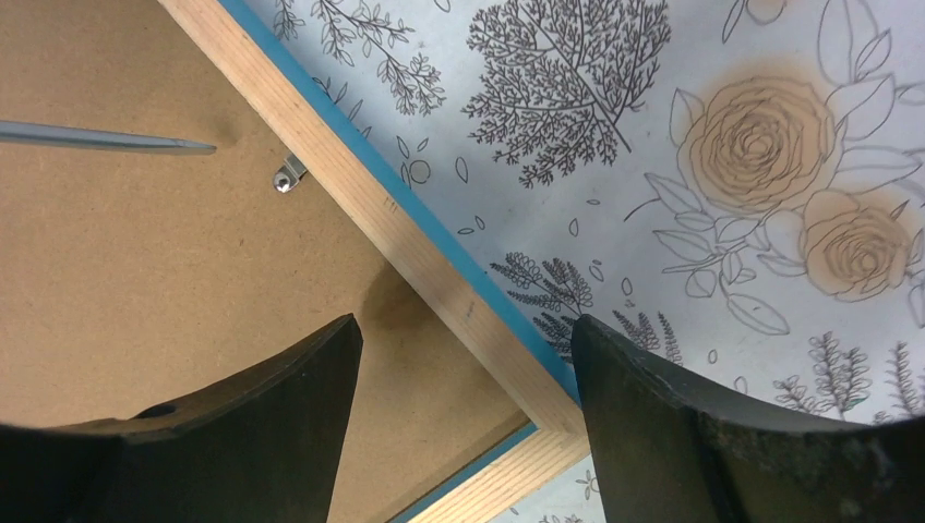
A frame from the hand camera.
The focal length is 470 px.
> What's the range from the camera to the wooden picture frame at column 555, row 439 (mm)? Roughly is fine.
147 mm
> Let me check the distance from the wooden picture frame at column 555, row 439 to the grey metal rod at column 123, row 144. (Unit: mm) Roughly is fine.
151 mm
